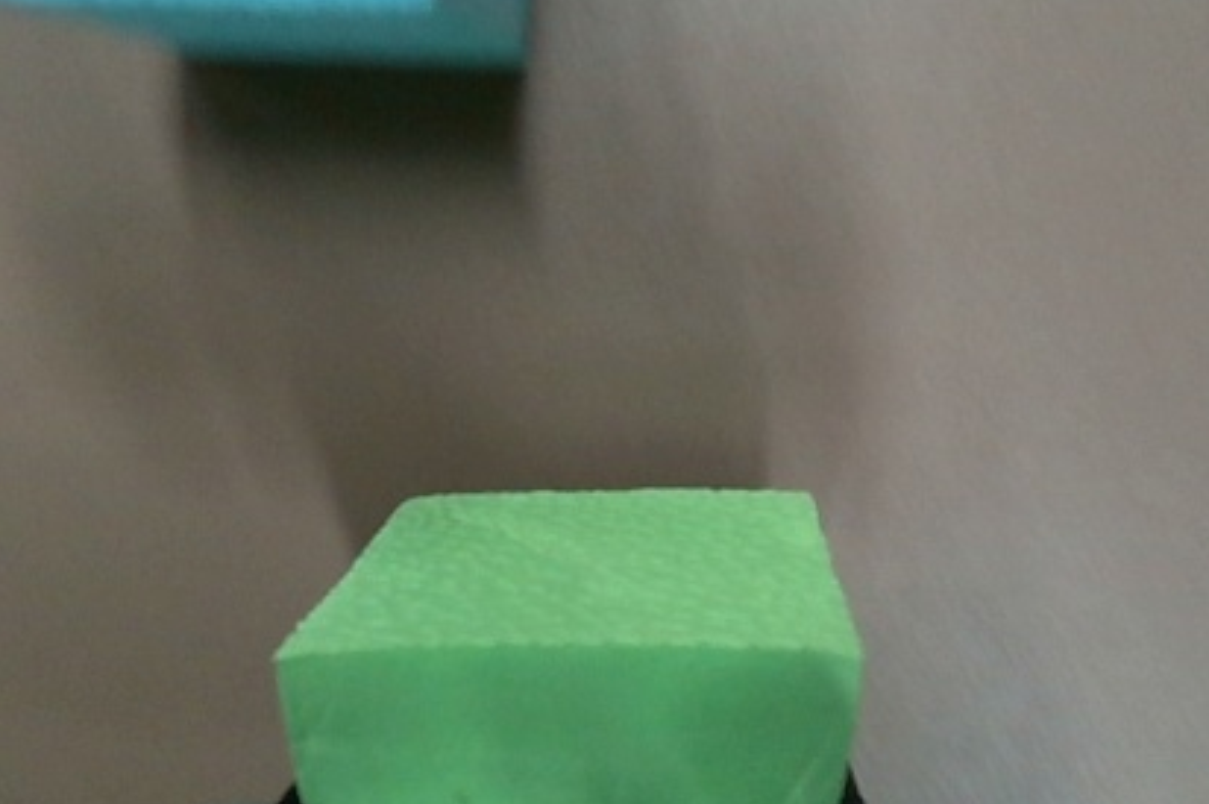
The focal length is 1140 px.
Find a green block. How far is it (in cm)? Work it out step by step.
Location: (573, 702)
Endpoints: (297, 771), (843, 771)
Size in the image = 843 - 297 = 546 px
Real size ≈ 5.6 cm
Depth = focal length * real size / size in the image = 1140 * 5.6 / 546 = 11.7 cm
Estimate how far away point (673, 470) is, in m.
0.192
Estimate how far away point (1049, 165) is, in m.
0.181
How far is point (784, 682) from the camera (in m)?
0.112
